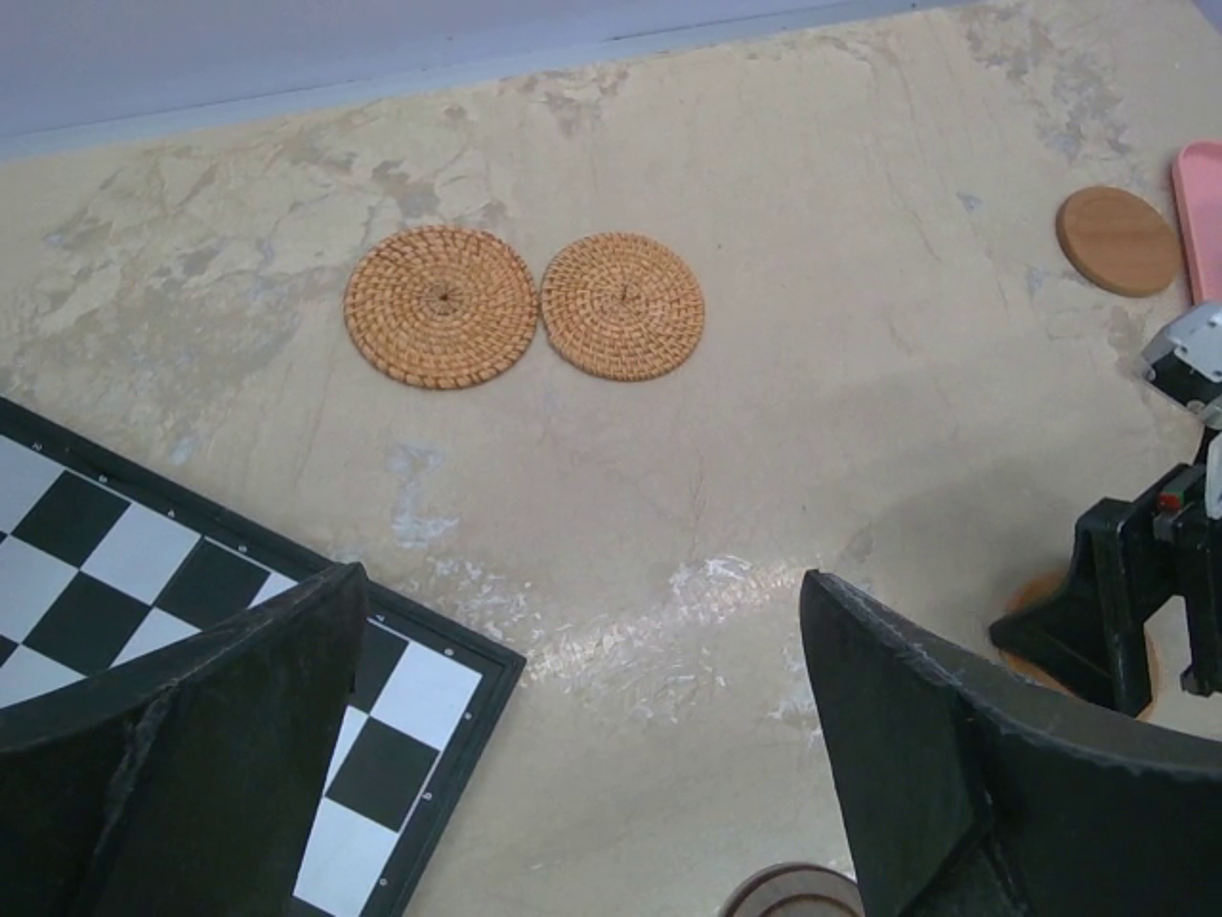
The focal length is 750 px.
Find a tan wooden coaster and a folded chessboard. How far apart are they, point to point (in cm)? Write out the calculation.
Tan wooden coaster: at (1117, 239), depth ≈ 51.5 cm
Folded chessboard: at (115, 574), depth ≈ 32.5 cm
Offset across the image ≈ 60.6 cm
Depth offset = 51.5 − 32.5 = 19.0 cm
Total distance = √(offset across the image² + depth offset²) = √(60.6² + 19.0²) = 63.5 cm
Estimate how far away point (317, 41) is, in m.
0.461
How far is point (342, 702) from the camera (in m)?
0.135
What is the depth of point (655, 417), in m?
0.417
